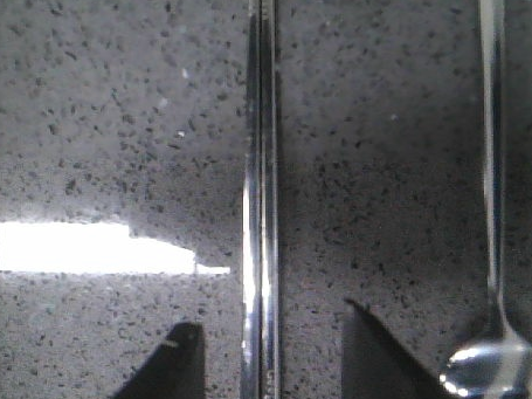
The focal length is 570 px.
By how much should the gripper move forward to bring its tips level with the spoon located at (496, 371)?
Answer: 7.3 cm
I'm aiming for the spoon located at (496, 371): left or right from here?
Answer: right
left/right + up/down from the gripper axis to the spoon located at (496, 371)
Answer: right 7.8 cm; down 5.5 cm
